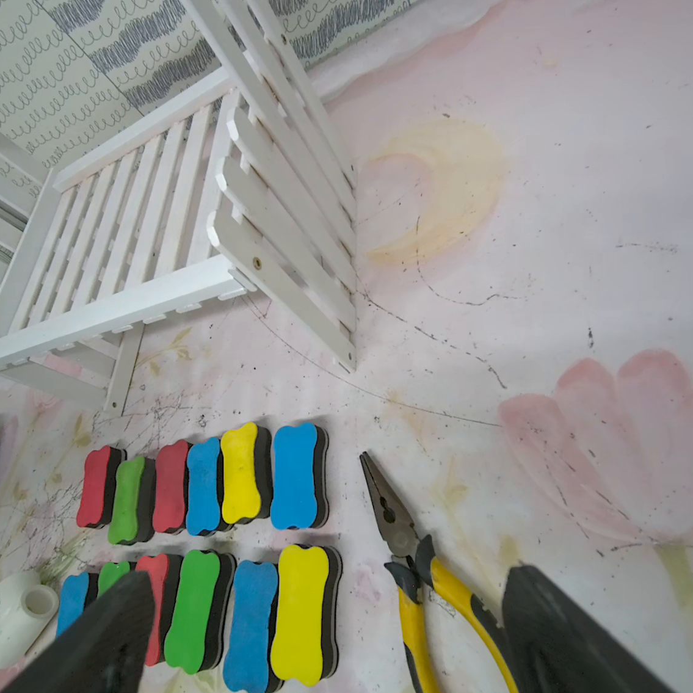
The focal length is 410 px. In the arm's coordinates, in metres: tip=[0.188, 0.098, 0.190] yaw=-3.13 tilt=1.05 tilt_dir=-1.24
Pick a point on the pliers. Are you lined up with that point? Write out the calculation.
Pliers: pixel (417, 566)
Where the gripper would land, going straight down: (470, 597)
Offset right in the picture ≈ -0.028 m
Offset up in the picture ≈ 0.015 m
Picture right, in the arm's axes = (cos(yaw), sin(yaw)) = (cos(-3.13), sin(-3.13)) = (-1.000, -0.012)
Picture up, in the arm's axes = (-sin(yaw), cos(yaw)) = (0.012, -1.000)
Move = offset right * picture right + offset up * picture up = -0.028 * (-1.000, -0.012) + 0.015 * (0.012, -1.000) = (0.028, -0.015) m
Target = tip + move = (0.188, 0.098) + (0.028, -0.015) = (0.216, 0.083) m
Distance to move = sqrt(0.028^2 + (-0.015)^2) = 0.032 m
Lined up (within 0.02 m)? 0.032 >= 0.02, so no
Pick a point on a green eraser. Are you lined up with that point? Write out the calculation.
Green eraser: pixel (132, 528)
Where the gripper would land, going straight down: (470, 597)
Offset right in the picture ≈ -0.279 m
Offset up in the picture ≈ 0.047 m
Picture right, in the arm's axes = (cos(yaw), sin(yaw)) = (cos(-3.13), sin(-3.13)) = (-1.000, -0.012)
Picture up, in the arm's axes = (-sin(yaw), cos(yaw)) = (0.012, -1.000)
Move = offset right * picture right + offset up * picture up = -0.279 * (-1.000, -0.012) + 0.047 * (0.012, -1.000) = (0.280, -0.044) m
Target = tip + move = (0.188, 0.098) + (0.280, -0.044) = (0.468, 0.054) m
Distance to move = sqrt(0.280^2 + (-0.044)^2) = 0.283 m
Lined up (within 0.02 m)? 0.283 >= 0.02, so no
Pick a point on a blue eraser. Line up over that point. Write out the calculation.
Blue eraser: pixel (250, 676)
Where the gripper would land, going straight down: (470, 597)
Offset right in the picture ≈ -0.142 m
Offset up in the picture ≈ -0.042 m
Picture right, in the arm's axes = (cos(yaw), sin(yaw)) = (cos(-3.13), sin(-3.13)) = (-1.000, -0.012)
Picture up, in the arm's axes = (-sin(yaw), cos(yaw)) = (0.012, -1.000)
Move = offset right * picture right + offset up * picture up = -0.142 * (-1.000, -0.012) + (-0.042) * (0.012, -1.000) = (0.141, 0.044) m
Target = tip + move = (0.188, 0.098) + (0.141, 0.044) = (0.329, 0.142) m
Distance to move = sqrt(0.141^2 + 0.044^2) = 0.148 m
Already lined up (within 0.02 m)? 0.148 >= 0.02, so no
